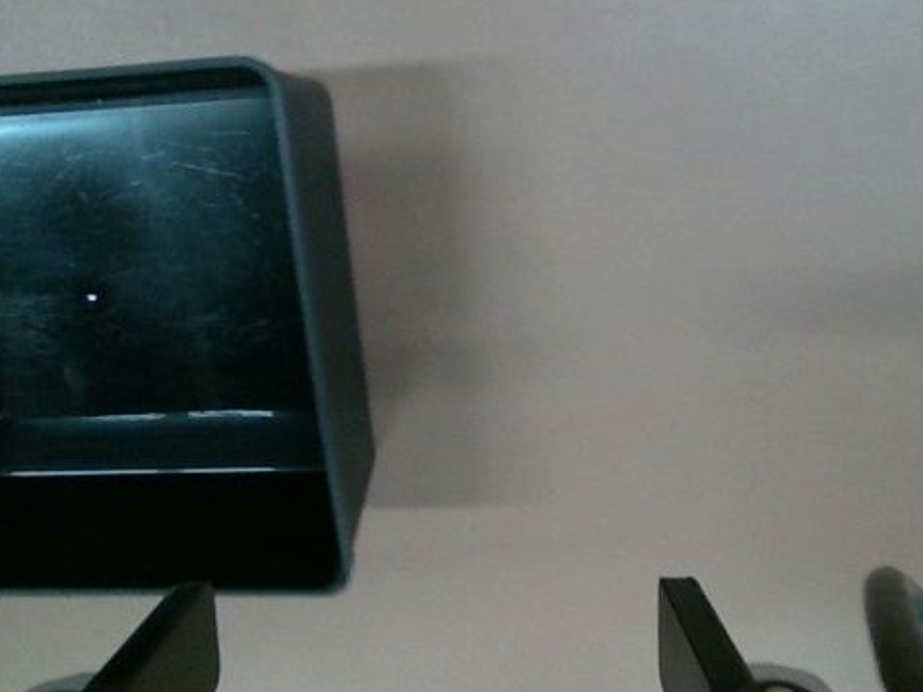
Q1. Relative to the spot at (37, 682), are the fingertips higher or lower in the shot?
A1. Higher.

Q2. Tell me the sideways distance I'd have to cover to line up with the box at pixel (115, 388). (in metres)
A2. 0.200 metres left.

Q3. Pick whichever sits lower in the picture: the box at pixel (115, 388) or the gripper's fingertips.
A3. The gripper's fingertips.

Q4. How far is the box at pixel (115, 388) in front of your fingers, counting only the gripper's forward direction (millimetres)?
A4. 267 millimetres.

